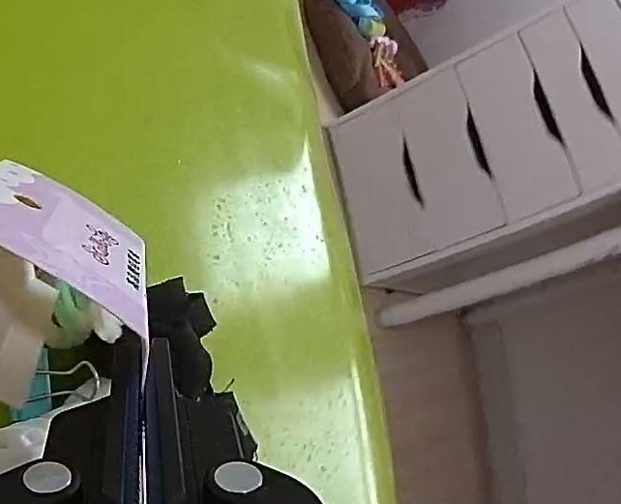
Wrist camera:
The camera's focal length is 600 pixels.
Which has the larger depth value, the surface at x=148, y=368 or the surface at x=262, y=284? surface at x=262, y=284
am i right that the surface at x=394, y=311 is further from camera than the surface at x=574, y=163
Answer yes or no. Yes.
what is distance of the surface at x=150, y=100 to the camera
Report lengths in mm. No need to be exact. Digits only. 285
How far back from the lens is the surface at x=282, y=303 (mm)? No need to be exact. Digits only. 325
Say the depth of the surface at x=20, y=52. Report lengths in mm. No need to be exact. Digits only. 226
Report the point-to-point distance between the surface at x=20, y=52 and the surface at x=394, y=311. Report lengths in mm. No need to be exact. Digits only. 1025
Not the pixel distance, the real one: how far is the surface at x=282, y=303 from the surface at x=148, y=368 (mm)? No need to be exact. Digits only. 218
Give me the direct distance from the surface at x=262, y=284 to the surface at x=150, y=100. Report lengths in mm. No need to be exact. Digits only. 112
